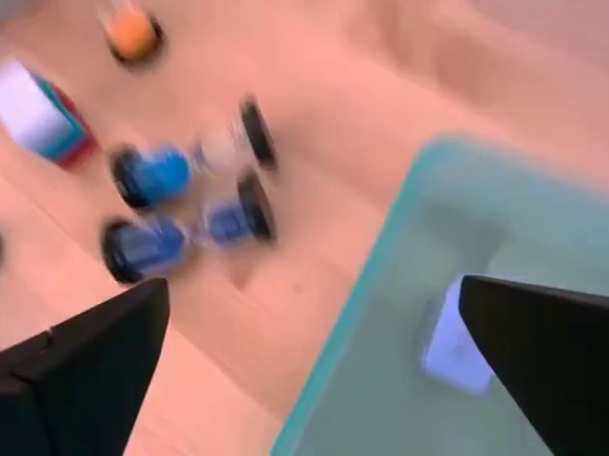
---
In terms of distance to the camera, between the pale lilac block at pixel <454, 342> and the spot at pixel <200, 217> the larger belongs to the spot at pixel <200, 217>.
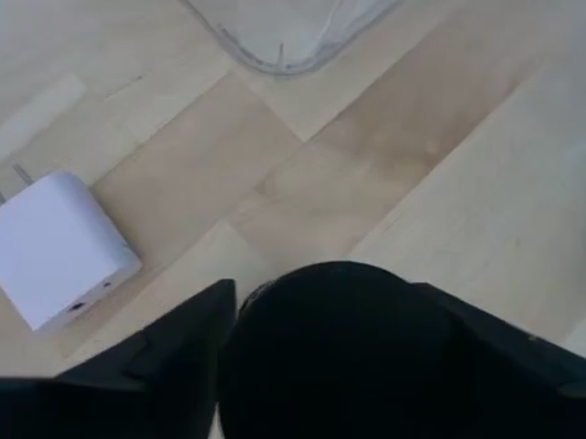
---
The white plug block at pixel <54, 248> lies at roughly 14 cm from the camera.
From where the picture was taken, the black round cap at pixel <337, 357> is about 8 cm away.
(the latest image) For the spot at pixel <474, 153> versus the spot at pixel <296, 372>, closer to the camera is the spot at pixel <296, 372>.
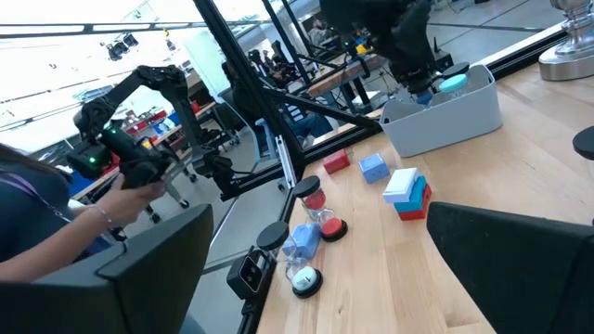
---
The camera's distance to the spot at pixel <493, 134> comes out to 50 cm.
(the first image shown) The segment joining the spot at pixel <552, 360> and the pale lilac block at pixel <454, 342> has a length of 11 cm.
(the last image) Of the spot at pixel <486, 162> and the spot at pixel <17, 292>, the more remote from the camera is the spot at pixel <486, 162>.
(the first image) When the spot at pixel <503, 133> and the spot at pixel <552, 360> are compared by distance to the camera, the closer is the spot at pixel <552, 360>.
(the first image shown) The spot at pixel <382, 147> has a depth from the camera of 28 cm.
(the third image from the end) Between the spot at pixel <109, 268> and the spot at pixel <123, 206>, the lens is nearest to the spot at pixel <109, 268>.
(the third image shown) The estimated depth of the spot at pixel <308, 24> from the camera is 269 cm.
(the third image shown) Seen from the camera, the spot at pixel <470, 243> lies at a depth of 9 cm.
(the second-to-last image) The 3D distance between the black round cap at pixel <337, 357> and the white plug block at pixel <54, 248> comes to 11 cm.
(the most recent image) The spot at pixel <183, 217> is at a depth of 9 cm.
